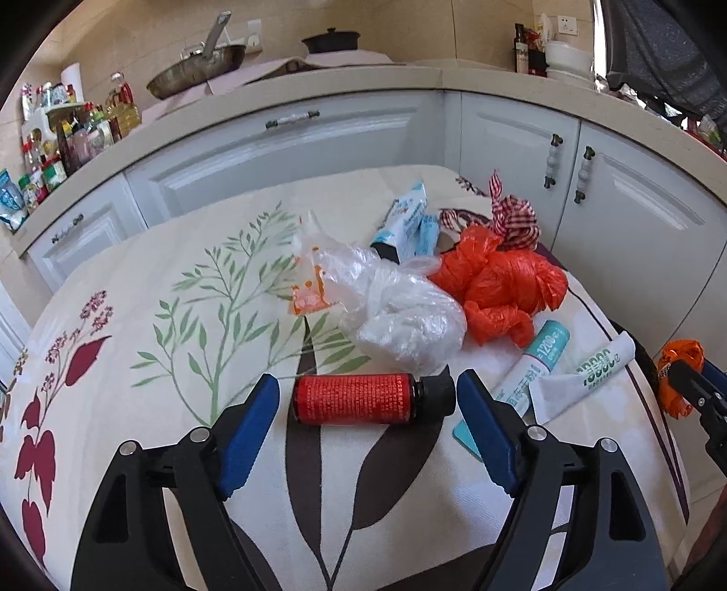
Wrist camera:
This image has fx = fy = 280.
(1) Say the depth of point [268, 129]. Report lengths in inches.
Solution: 18.5 in
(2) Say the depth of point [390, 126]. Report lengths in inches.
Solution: 23.4 in
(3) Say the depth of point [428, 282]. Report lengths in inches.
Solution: 5.6 in
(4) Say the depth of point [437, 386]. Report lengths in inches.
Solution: 4.5 in
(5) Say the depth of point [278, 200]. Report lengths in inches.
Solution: 12.9 in
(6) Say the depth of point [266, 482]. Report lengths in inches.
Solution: 4.1 in
